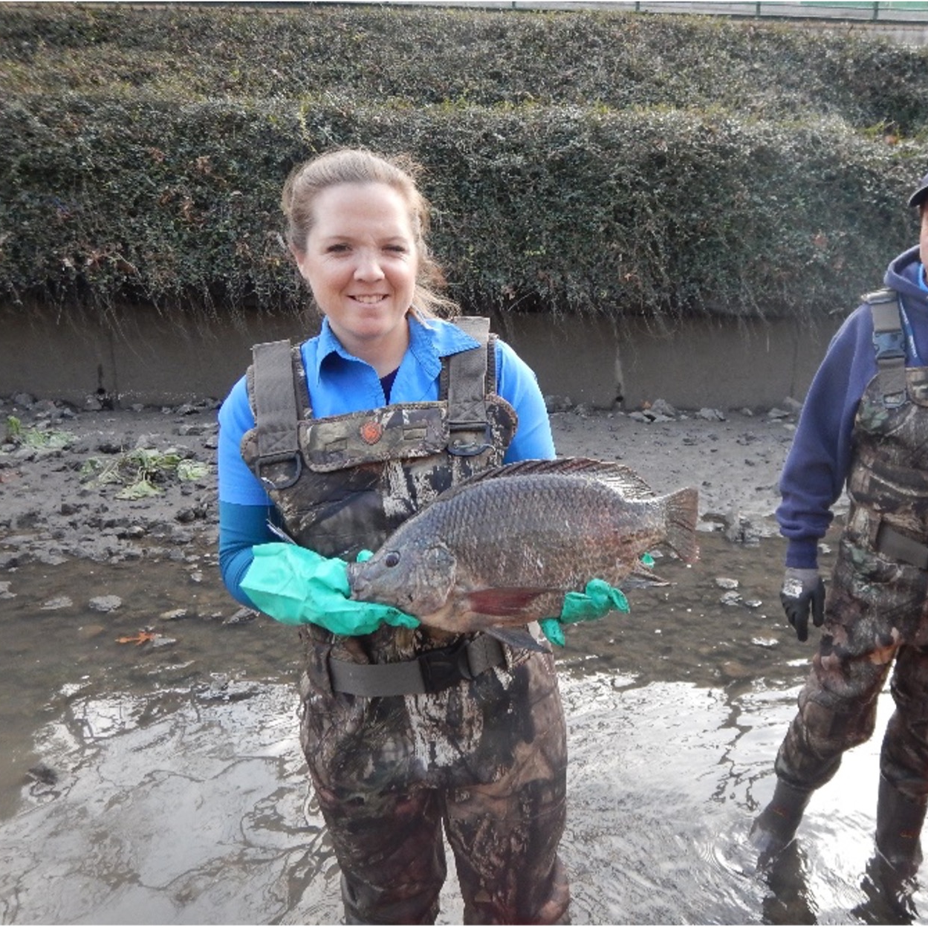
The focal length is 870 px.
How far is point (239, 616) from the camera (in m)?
5.072
